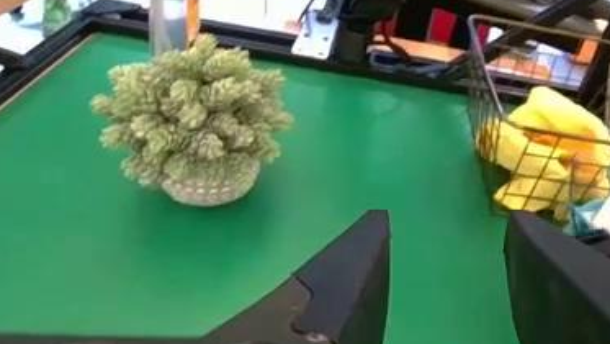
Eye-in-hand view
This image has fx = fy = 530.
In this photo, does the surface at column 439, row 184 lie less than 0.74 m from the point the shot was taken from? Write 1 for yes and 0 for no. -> 1
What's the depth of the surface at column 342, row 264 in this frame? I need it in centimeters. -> 7.9
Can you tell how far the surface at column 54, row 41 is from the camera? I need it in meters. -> 0.706
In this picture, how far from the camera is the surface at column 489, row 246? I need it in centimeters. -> 50.2
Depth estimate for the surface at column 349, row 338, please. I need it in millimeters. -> 67
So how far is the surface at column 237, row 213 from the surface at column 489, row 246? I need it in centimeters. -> 24.3
